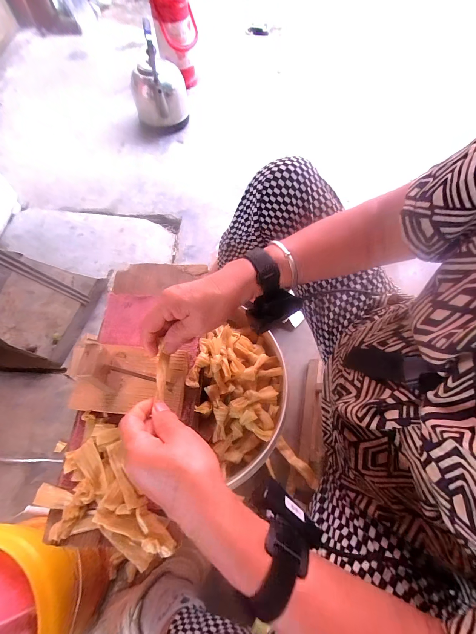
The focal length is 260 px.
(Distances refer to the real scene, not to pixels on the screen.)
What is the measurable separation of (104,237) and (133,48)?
1.28 m

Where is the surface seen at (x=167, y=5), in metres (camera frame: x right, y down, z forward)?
(-0.286, -1.262, 1.058)

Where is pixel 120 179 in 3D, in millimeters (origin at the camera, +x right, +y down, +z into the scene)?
(-457, -533, 1014)

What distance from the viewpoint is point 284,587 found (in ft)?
0.63

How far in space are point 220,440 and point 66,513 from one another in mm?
190

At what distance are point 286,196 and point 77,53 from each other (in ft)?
6.40

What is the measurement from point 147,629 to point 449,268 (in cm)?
65.1

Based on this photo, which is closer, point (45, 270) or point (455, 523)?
point (455, 523)

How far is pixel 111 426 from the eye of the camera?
0.34m

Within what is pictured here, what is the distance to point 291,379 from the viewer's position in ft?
2.33

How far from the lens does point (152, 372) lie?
1.172ft

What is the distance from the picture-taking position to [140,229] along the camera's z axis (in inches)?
36.89

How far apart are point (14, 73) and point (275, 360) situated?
2026mm

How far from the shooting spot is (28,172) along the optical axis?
3.574ft

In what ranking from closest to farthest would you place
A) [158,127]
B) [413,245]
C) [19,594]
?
1. [413,245]
2. [19,594]
3. [158,127]

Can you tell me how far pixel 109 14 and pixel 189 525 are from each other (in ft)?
9.38

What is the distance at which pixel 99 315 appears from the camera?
0.80 meters

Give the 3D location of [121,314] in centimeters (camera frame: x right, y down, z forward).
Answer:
(-18.4, -0.3, 41.3)

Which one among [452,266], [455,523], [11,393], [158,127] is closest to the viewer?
[455,523]

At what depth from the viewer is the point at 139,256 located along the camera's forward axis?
2.899ft

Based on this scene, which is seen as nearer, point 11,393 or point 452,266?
point 452,266

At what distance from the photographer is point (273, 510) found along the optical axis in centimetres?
25.5

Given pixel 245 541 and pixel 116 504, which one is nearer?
pixel 245 541
